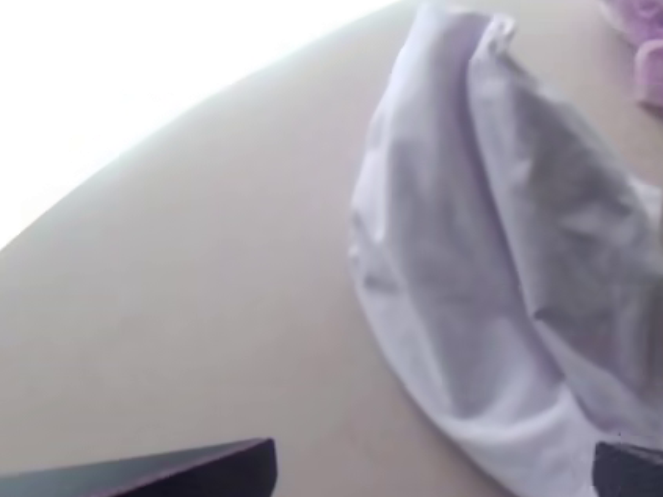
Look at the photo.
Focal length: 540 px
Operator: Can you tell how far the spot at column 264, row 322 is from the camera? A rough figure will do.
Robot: 38 cm
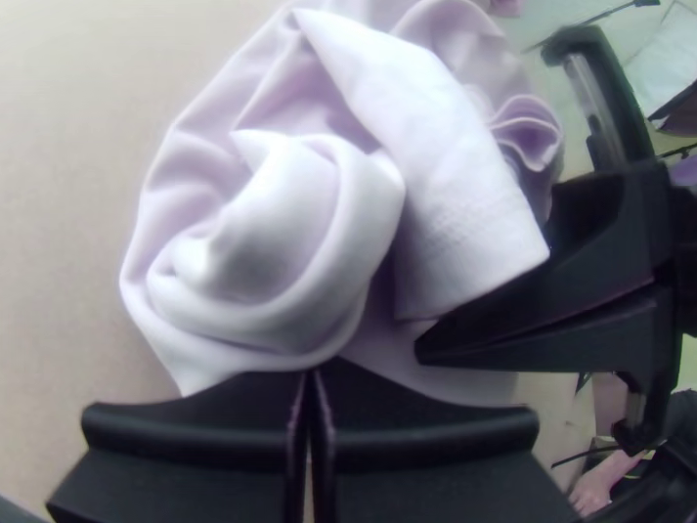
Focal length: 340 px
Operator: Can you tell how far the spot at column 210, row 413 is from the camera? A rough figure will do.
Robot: 5 cm
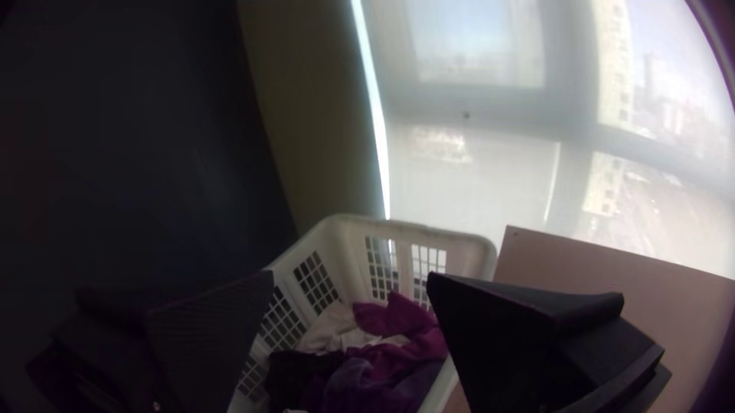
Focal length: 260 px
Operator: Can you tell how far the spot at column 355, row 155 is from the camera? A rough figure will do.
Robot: 84 cm
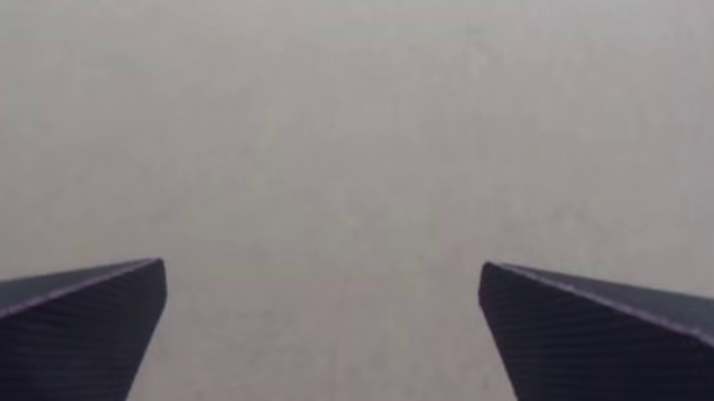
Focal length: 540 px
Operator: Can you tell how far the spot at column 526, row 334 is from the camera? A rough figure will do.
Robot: 9 cm
